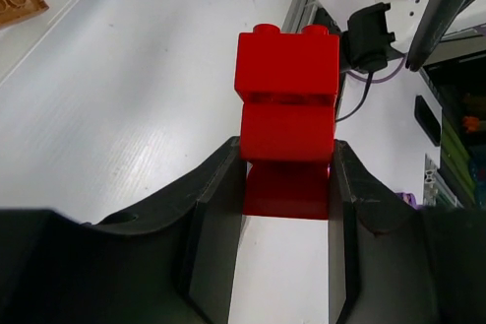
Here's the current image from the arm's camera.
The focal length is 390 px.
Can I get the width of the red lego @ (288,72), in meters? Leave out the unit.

0.031

